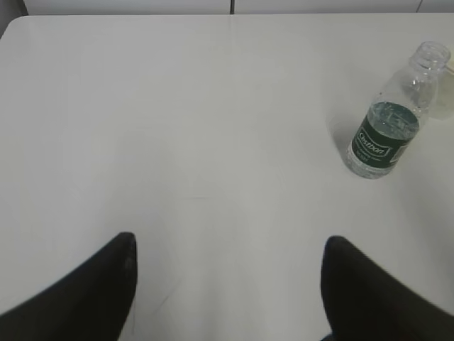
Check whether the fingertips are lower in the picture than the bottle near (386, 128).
yes

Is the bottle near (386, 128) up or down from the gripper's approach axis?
down

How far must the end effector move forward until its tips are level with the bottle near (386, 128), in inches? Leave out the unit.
10.4

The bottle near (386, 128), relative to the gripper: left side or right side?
right

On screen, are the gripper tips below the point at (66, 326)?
no

